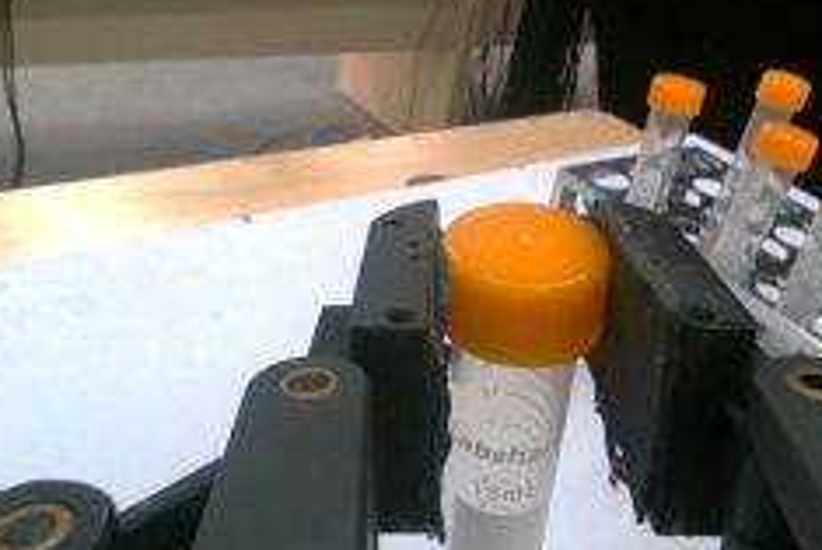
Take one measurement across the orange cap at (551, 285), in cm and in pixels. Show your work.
Real size ≈ 1.8 cm
Edges: (452, 285), (606, 285)
Size in the image = 606 - 452 = 154 px
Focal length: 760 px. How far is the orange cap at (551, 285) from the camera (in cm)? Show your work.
Distance = focal length × real size / size in the image = 760 × 1.8 / 154 = 8.9 cm
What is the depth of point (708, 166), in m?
0.38
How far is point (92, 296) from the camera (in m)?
0.33
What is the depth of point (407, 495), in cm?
7.9
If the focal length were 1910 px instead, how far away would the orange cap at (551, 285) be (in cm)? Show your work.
Distance = focal length × real size / size in the image = 1910 × 1.8 / 154 = 22.3 cm
